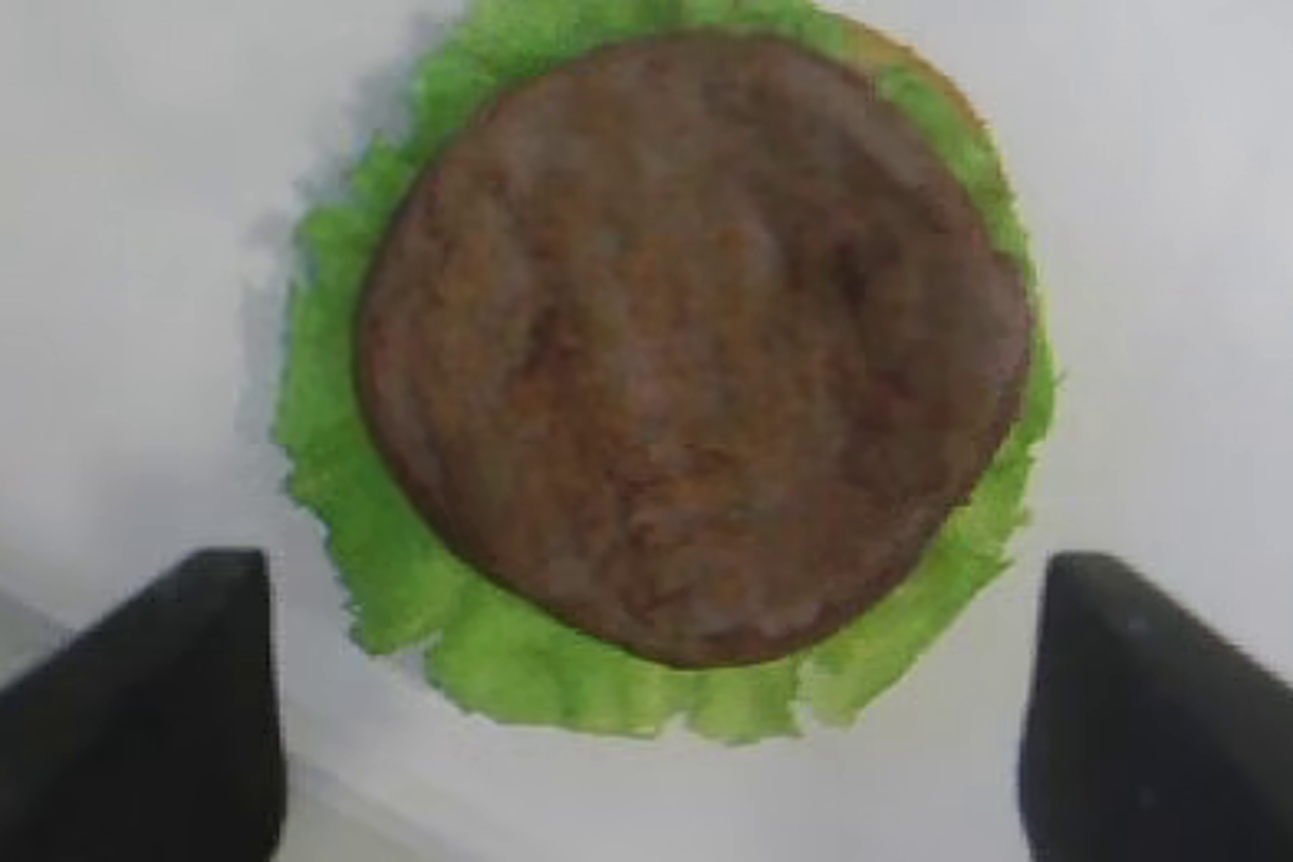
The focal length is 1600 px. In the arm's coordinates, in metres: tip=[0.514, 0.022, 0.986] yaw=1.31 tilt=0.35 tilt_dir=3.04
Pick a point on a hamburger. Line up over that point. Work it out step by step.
Hamburger: pixel (685, 373)
Going straight down, the gripper lands at: (696, 492)
Error right in the picture: about -0.002 m
Error up in the picture: about 0.018 m
Picture right, in the arm's axes = (cos(yaw), sin(yaw)) = (cos(1.31), sin(1.31)) = (0.258, 0.966)
Picture up, in the arm's axes = (-sin(yaw), cos(yaw)) = (-0.966, 0.258)
Move = error right * picture right + error up * picture up = -0.002 * (0.258, 0.966) + 0.018 * (-0.966, 0.258) = (-0.018, 0.003) m
Target = tip + move = (0.514, 0.022) + (-0.018, 0.003) = (0.496, 0.025) m
Length of the move = sqrt((-0.018)^2 + 0.003^2) = 0.018 m
Lined up before moving (within 0.02 m)? 0.018 < 0.02, so yes
